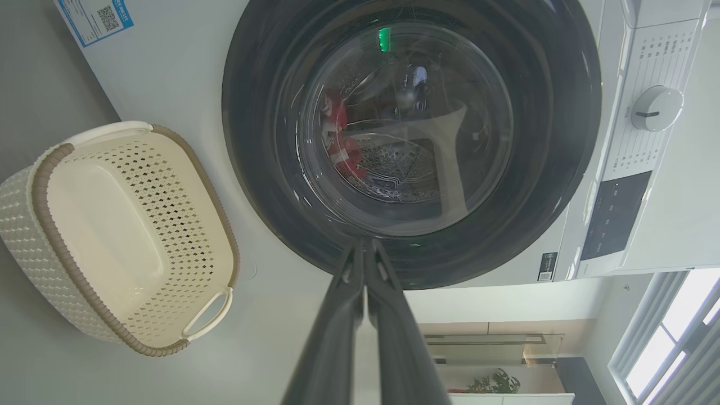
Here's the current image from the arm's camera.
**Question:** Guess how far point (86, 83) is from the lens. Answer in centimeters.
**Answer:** Looking through the camera, point (86, 83) is about 37.8cm away.

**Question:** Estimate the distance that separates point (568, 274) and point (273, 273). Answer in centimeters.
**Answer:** The Euclidean distance from point (568, 274) to point (273, 273) measures 50.4cm.

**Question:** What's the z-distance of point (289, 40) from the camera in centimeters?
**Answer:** Along the camera's viewing axis, point (289, 40) is 30.3cm out.

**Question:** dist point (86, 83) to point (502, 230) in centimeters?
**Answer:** Straight-line distance, point (86, 83) to point (502, 230): 62.4cm.

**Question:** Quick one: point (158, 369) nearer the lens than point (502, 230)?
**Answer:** no

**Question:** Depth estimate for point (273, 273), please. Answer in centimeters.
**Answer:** Point (273, 273) lies at roughly 52.9cm from the camera.

